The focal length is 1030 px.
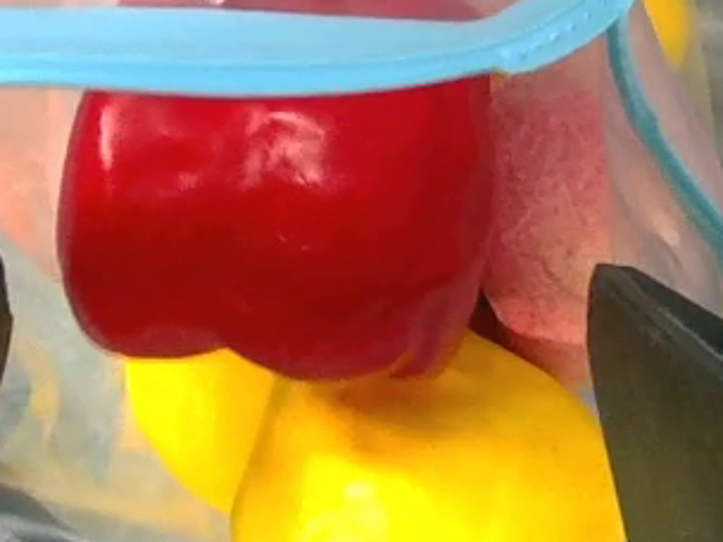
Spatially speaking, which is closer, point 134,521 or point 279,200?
point 279,200

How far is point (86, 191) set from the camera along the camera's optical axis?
150mm

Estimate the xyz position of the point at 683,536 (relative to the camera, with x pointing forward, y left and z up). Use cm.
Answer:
(11.3, -3.4, -2.8)

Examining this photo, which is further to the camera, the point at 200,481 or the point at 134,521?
the point at 134,521

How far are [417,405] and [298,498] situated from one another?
1.05 inches

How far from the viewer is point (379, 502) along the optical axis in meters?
0.18

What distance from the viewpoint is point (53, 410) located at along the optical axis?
432 mm

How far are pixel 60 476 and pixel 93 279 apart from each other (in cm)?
30.3

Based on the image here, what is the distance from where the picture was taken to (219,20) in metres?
0.10

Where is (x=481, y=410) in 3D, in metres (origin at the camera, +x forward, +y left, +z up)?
(0.189, -0.021, -0.024)

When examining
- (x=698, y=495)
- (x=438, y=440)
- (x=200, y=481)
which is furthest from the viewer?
(x=200, y=481)

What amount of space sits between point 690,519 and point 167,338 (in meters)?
0.08

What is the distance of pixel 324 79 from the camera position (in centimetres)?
9.6

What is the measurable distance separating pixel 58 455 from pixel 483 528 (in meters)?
0.29

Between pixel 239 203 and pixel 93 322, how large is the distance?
3.3 centimetres

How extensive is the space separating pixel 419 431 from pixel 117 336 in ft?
0.18

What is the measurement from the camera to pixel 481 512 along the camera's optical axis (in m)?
0.18

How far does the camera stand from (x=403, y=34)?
0.10m

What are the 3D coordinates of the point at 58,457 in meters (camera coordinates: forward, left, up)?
(0.434, 0.126, -0.076)

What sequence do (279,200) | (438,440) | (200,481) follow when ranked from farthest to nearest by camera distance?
(200,481)
(438,440)
(279,200)

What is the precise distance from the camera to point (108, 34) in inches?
3.82

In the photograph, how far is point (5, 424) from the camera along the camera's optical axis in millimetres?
444
